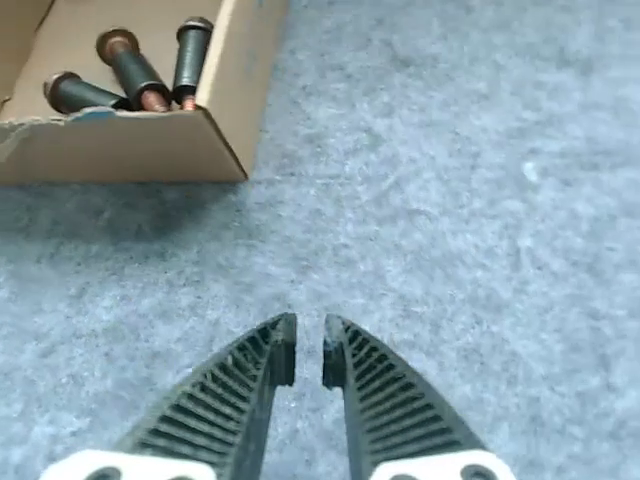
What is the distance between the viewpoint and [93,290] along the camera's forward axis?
0.620 feet

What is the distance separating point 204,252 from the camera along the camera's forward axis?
0.187m

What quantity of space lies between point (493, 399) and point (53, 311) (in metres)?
0.174

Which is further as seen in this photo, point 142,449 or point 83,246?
point 83,246

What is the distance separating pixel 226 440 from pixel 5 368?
151 mm

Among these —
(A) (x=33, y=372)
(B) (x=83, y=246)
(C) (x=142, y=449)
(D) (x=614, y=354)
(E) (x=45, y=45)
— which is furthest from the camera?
(E) (x=45, y=45)

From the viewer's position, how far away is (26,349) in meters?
0.183

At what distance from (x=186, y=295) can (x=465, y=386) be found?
0.110m

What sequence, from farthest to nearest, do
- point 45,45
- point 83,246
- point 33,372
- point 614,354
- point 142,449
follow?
1. point 45,45
2. point 83,246
3. point 33,372
4. point 614,354
5. point 142,449

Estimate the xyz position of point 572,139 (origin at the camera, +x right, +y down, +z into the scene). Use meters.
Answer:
(0.096, -0.040, 0.180)

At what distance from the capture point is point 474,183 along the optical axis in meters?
0.180

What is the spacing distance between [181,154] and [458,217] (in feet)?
0.367

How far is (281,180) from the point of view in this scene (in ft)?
0.640

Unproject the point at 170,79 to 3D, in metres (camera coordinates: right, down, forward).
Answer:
(-0.082, -0.082, 0.230)

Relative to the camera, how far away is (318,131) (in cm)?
20.2

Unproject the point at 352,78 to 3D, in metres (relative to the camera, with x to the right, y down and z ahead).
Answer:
(0.010, -0.076, 0.211)

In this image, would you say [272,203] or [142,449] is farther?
[272,203]

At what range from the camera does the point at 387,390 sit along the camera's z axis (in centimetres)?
9.6

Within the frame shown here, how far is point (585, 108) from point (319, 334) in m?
0.141

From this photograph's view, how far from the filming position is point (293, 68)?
0.220m

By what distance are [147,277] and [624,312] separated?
0.584 feet

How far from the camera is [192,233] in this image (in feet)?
0.629

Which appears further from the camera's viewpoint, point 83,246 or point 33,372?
point 83,246
